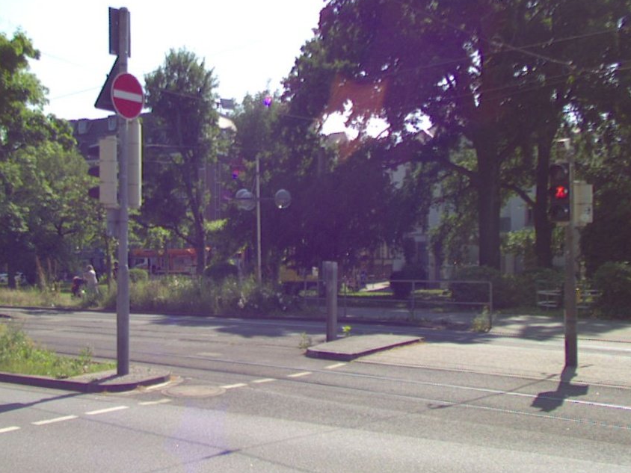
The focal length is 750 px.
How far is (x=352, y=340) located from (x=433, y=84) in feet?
72.2

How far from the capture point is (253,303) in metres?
22.0

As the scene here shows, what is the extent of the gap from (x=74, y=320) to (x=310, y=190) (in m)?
12.0

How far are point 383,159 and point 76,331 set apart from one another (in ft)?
76.4

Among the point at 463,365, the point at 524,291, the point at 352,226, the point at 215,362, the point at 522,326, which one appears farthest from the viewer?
the point at 352,226

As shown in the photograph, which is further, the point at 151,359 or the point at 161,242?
the point at 161,242

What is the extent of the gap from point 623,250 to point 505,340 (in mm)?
14632

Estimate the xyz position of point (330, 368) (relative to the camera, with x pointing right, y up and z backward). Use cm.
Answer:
(19, -186, -1098)

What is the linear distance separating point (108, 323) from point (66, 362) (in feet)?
30.4

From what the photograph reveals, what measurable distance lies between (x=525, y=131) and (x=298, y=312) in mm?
17066

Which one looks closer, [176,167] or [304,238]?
[304,238]

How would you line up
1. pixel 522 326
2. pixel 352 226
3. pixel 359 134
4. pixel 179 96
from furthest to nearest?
pixel 179 96, pixel 359 134, pixel 352 226, pixel 522 326

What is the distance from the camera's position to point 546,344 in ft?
48.1

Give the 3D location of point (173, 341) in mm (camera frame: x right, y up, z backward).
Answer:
(-2948, -2105, -15124)

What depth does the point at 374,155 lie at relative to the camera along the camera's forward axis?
3889 centimetres

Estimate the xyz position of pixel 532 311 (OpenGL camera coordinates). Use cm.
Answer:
(566, -194, -2111)

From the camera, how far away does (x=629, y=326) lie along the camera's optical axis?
17.7 metres

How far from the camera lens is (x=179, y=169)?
2191 inches

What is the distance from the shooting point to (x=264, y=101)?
51.9 metres

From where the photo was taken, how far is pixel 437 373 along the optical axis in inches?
411

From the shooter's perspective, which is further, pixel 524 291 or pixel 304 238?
pixel 304 238

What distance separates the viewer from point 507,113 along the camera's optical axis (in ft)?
126

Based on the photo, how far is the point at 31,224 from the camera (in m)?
63.0
